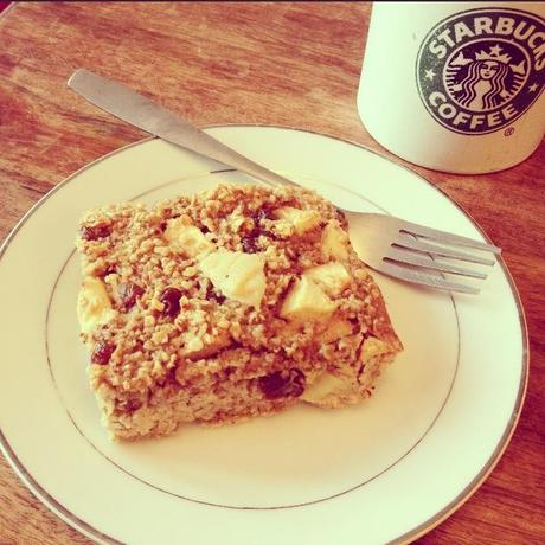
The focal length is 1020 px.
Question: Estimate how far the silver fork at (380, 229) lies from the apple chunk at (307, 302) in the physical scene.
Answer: 6.1 cm

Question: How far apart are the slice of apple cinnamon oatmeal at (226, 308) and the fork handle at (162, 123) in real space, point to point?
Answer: 10.9 cm

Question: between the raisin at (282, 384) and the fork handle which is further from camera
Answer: The fork handle

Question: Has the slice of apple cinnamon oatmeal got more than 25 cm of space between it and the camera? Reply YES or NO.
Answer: YES

